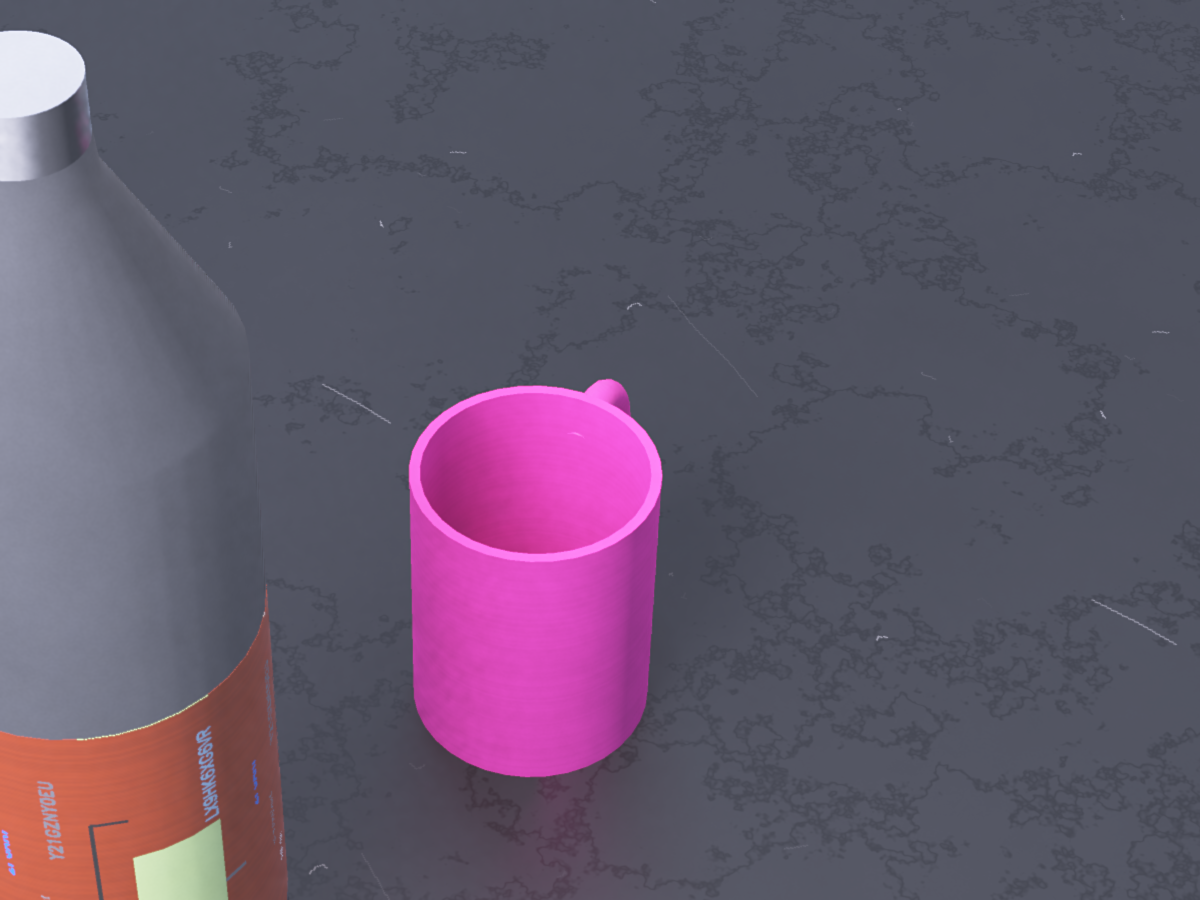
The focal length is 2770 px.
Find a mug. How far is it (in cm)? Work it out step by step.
Pixel: (533, 621)
Edges: (533, 386), (541, 775)
Size in pixels = √((541 - 533)² + (775 - 386)²) = 389 px
Physical size ≈ 11.8 cm
Distance = focal length · physical size / size in pixels = 2770 · 11.8 / 389 = 84.0 cm
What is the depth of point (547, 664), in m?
0.80
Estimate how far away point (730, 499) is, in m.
0.92
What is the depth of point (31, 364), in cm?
57.6
